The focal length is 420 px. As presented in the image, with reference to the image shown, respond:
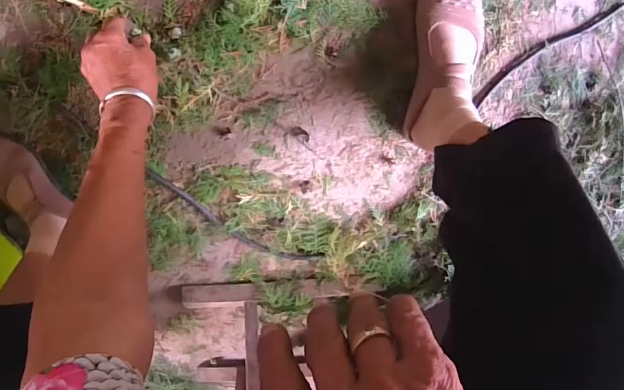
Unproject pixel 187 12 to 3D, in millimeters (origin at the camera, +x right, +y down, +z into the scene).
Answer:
(-133, -205, 428)

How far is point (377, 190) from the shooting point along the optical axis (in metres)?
0.60

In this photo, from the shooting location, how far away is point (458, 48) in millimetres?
443

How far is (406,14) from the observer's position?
18.71 inches

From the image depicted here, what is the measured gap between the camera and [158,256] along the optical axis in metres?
0.59

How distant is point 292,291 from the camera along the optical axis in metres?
0.63

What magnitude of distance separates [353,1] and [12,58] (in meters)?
0.44

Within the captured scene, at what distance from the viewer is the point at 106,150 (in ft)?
1.05

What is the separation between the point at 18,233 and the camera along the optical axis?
0.54 meters

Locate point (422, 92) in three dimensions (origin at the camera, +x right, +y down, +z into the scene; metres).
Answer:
(0.134, -0.115, 0.474)

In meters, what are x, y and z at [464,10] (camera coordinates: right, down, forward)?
(0.187, -0.202, 0.432)

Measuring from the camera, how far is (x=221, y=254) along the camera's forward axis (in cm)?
60.6

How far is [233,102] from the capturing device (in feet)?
1.62
